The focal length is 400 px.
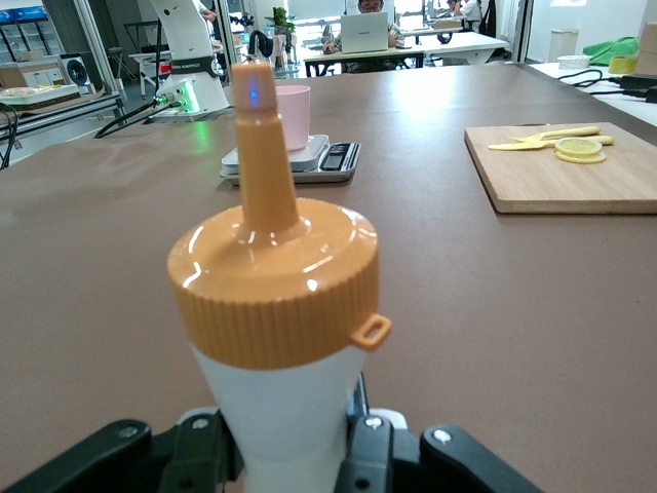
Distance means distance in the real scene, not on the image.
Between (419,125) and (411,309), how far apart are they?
0.597 m

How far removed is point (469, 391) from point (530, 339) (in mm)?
68

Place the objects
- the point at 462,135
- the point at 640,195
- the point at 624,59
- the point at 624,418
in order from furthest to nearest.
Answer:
1. the point at 624,59
2. the point at 462,135
3. the point at 640,195
4. the point at 624,418

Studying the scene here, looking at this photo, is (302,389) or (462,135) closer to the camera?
(302,389)

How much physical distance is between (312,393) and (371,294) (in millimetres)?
29

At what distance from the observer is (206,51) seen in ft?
3.478

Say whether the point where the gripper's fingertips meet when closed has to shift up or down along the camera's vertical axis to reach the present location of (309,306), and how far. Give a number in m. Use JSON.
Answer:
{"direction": "up", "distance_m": 0.047}

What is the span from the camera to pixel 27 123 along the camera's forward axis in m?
1.459

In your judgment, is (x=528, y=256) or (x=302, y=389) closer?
(x=302, y=389)

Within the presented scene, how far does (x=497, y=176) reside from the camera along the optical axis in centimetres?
50.0

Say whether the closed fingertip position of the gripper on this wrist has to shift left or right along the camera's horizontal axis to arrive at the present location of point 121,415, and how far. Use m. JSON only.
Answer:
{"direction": "left", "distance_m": 0.121}

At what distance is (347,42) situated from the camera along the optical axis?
104.39 inches

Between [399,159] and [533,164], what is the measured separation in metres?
0.199

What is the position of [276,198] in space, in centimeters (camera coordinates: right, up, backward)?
(-1.2, 1.1, -9.1)

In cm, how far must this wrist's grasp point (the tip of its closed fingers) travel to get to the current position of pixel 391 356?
12.2

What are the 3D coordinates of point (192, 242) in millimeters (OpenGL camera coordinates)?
(-34, 1, -97)

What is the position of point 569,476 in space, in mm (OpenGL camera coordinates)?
(117, -112, -194)

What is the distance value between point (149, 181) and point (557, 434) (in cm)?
64.5

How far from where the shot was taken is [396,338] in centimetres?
28.8

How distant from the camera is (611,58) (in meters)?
1.214

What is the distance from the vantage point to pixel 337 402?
108 millimetres

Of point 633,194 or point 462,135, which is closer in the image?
point 633,194

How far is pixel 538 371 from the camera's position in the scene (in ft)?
0.823

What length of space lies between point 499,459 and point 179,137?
37.81 inches

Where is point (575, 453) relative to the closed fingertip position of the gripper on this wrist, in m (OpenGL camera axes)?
(0.137, -0.047, -0.040)

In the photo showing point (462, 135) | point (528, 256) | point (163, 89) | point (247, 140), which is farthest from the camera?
point (163, 89)

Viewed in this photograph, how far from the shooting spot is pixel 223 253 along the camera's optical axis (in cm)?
9.2
